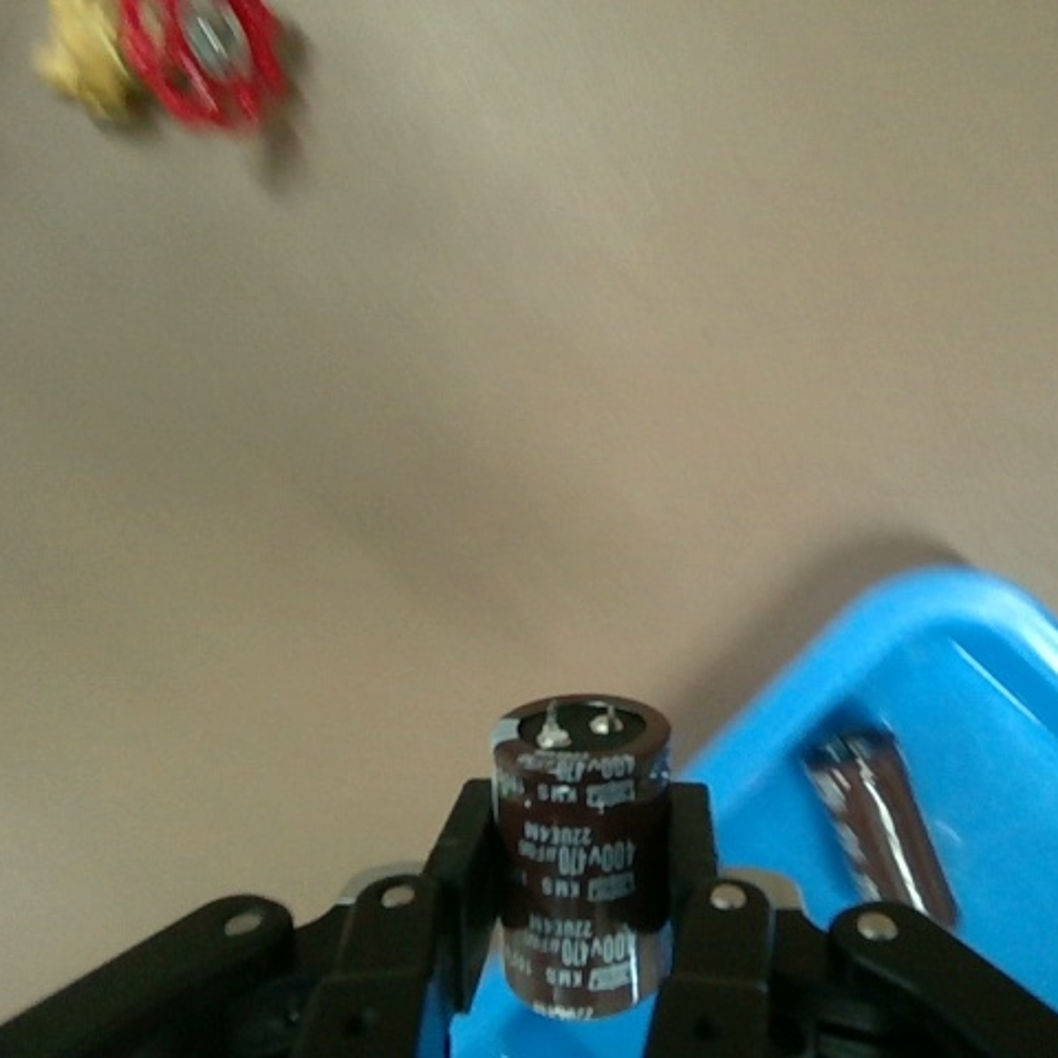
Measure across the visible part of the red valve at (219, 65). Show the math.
Actual size ≈ 4.5 cm
Endpoints: (131, 65), (278, 65)
Size in the image = 278 − 131 = 147 px
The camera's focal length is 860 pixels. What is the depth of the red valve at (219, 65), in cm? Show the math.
Depth = focal length × actual size / size in the image = 860 × 4.5 / 147 = 26.3 cm
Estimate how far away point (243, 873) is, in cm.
31.0
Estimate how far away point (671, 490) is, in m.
0.273
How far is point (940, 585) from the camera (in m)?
0.233
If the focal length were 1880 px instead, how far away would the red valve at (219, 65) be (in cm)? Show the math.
Depth = focal length × actual size / size in the image = 1880 × 4.5 / 147 = 57.6 cm
